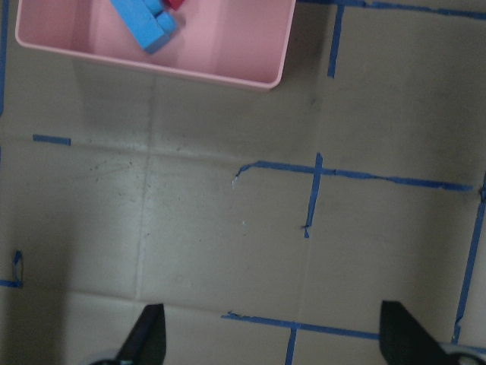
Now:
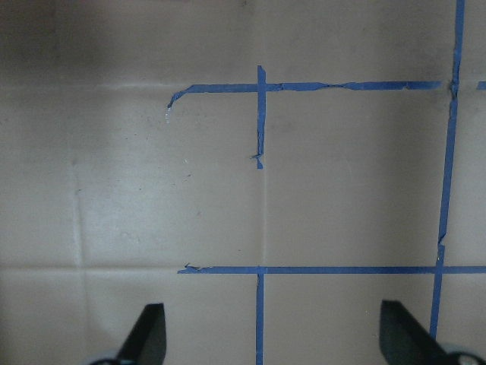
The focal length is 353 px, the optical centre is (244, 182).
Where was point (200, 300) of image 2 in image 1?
[237, 344]
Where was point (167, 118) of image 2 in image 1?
[233, 185]
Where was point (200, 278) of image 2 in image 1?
[239, 325]
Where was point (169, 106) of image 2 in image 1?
[236, 176]
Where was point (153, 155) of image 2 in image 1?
[216, 214]
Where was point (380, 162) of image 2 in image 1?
[411, 247]
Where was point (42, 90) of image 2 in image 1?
[131, 148]
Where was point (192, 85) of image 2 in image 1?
[259, 161]
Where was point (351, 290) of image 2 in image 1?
[372, 354]
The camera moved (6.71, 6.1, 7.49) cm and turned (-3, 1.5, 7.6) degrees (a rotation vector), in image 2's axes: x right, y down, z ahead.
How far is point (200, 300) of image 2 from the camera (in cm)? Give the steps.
In image 1: (237, 344)
Lens distortion: small
With the camera's turn undone = (237, 344) rotated by (3, -1.5, -7.6) degrees = (248, 322)
Disparity in x = 248 − 200 = 48 px
Pixels from centre = 248 − 244 = 4 px
Depth = (focal length × move right − pixels from centre × move ahead) ÷ disparity = (353 × 6.71 − 4 × 7.49) ÷ 48 = (2368.63 − 29.96) ÷ 48 = 2338.67 ÷ 48 = 48.7 cm
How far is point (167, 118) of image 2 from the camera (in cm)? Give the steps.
In image 1: (233, 185)
Lens distortion: small
With the camera's turn undone = (233, 185) rotated by (3, -1.5, -7.6) degrees = (223, 169)
Disparity in x = 223 − 167 = 56 px
Pixels from centre = 223 − 244 = -21 px
Depth = (focal length × move right − pixels from centre × move ahead) ÷ disparity = (353 × 6.71 − (-21) × 7.49) ÷ 56 = (2368.63 − (-157.29)) ÷ 56 = 2525.92 ÷ 56 = 45.1 cm
